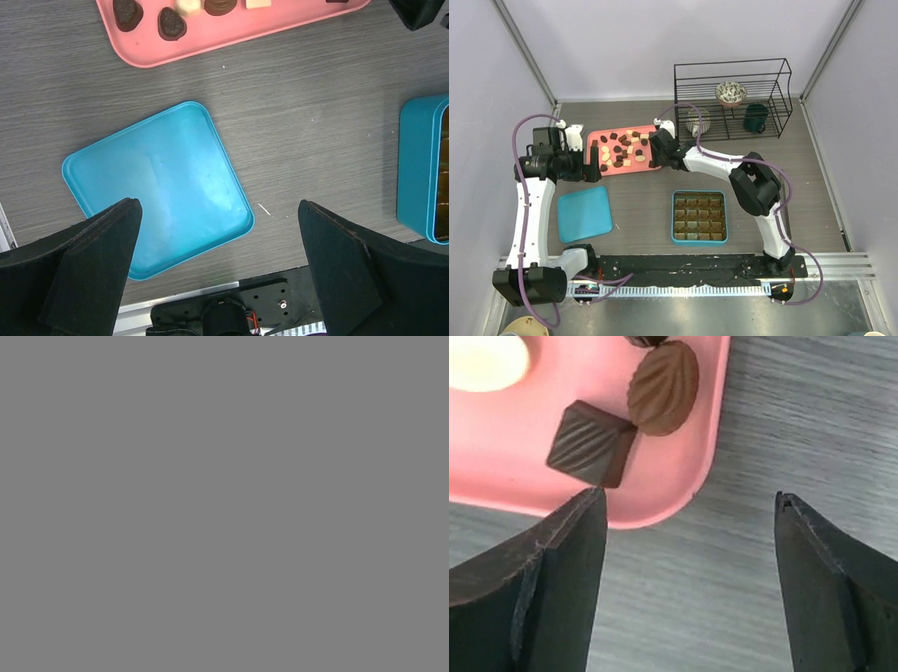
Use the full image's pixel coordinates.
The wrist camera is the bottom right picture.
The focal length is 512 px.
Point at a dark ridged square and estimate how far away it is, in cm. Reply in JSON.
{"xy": [591, 444], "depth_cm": 18.2}
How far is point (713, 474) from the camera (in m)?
0.193
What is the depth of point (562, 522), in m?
0.111
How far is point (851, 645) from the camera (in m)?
0.074
